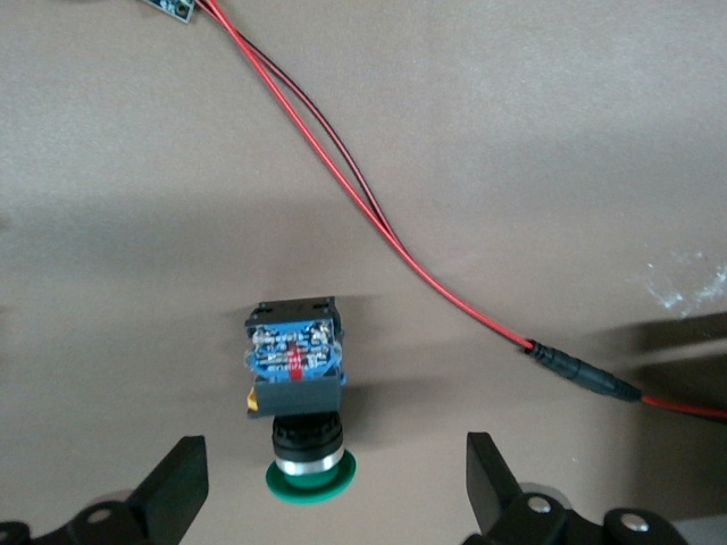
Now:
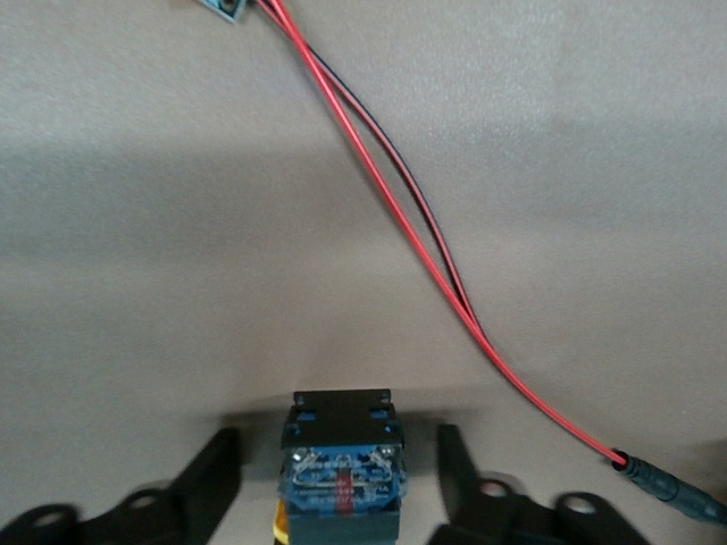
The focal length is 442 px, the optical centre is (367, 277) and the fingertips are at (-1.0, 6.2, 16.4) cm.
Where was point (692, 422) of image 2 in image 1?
[589, 312]
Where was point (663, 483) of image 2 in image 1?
[565, 362]
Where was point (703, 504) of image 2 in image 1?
[603, 379]
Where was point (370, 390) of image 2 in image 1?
[319, 297]
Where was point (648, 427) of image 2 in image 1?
[550, 317]
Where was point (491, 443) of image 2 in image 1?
[421, 338]
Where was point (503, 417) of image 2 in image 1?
[428, 315]
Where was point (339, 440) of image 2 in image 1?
[285, 319]
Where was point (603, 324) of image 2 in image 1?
[498, 231]
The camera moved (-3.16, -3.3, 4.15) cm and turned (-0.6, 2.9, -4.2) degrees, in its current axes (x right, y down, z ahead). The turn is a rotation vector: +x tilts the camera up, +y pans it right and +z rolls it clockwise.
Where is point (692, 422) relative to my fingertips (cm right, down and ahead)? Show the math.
Match in image 1: (589, 312)
Lens distortion: small
With the camera's turn undone = (589, 312) rotated by (0.6, -2.9, 4.2) degrees = (559, 322)
Shift in x = 559 - 692 = -133 px
Pixels from centre = 559 - 367 = 192 px
Depth = (focal length * move right - pixels from centre * move ahead) / shift = (442 * (-3.16) - 192 * 4.15) / (-133) = (-1396.72 - 796.8) / (-133) = -2193.52 / (-133) = 16.5 cm
Right of the camera ~ 12.3 cm
Down from the camera ~ 5.5 cm
Offset = (right, down, depth) - fingertips = (12.3, 5.5, 16.5) - (-1.0, 6.2, 16.4) = (13.3, -0.7, 0.1) cm
Between the fingers? no
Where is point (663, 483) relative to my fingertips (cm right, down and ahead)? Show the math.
Match in image 1: (565, 362)
Lens distortion: small
With the camera's turn undone = (565, 362) rotated by (0.6, -2.9, 4.2) degrees = (532, 369)
Shift in x = 532 - 663 = -131 px
Pixels from centre = 532 - 367 = 165 px
Depth = (focal length * move right - pixels from centre * move ahead) / shift = (442 * (-3.16) - 165 * 4.15) / (-131) = (-1396.72 - 684.75) / (-131) = -2081.47 / (-131) = 15.9 cm
Right of the camera ~ 10.8 cm
Down from the camera ~ 7.5 cm
Offset = (right, down, depth) - fingertips = (10.8, 7.5, 15.9) - (-1.0, 6.2, 16.4) = (11.8, 1.3, -0.5) cm
Between the fingers? no
